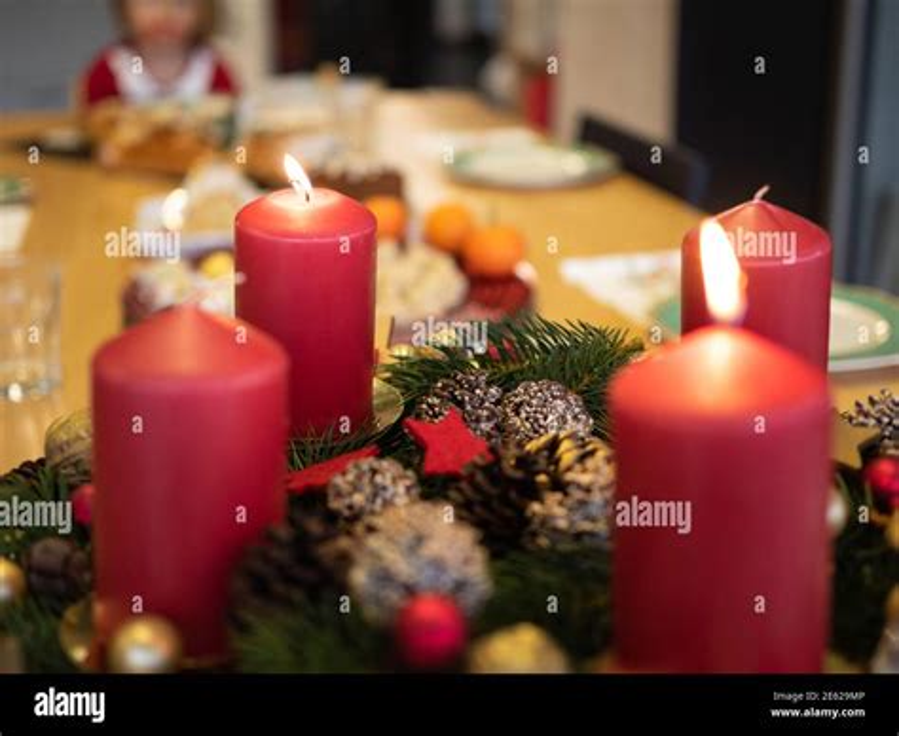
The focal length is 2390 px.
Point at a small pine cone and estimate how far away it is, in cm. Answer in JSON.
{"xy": [418, 562], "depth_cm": 76.4}
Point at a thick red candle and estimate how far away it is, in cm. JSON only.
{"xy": [184, 467], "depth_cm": 78.1}
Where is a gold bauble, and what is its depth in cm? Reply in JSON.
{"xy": [518, 653], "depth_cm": 76.0}
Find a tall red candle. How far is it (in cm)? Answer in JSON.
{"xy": [719, 497], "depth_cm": 74.7}
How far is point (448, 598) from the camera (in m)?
0.765
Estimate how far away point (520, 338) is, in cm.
104.6
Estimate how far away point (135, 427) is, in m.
0.779
